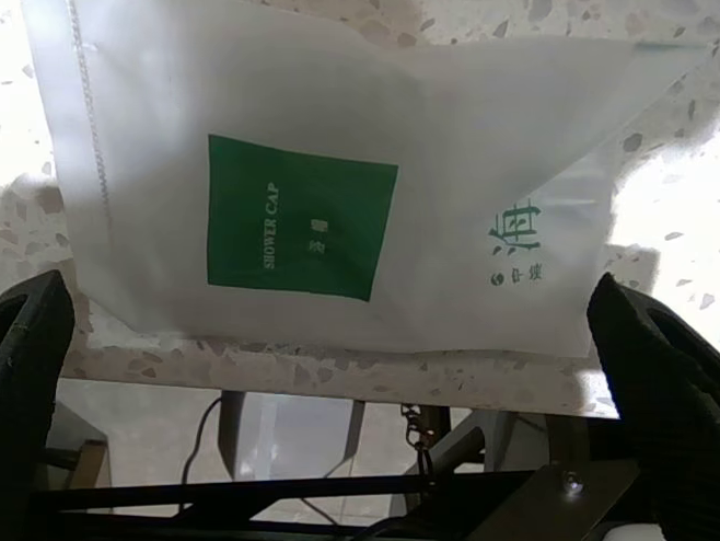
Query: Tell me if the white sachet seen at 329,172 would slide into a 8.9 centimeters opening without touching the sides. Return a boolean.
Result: true
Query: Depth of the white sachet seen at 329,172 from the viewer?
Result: 12.0 centimeters
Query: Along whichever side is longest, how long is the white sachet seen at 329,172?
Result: 9.9 centimeters
